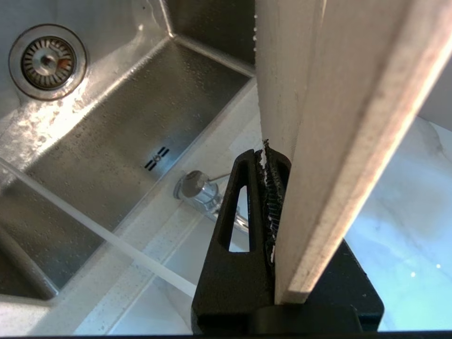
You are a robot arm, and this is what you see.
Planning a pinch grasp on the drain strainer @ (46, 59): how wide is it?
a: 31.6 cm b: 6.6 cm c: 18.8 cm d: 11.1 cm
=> d
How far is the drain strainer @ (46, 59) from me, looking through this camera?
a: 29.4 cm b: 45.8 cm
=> b
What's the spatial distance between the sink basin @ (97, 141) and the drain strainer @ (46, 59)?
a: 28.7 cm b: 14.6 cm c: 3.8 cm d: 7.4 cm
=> b
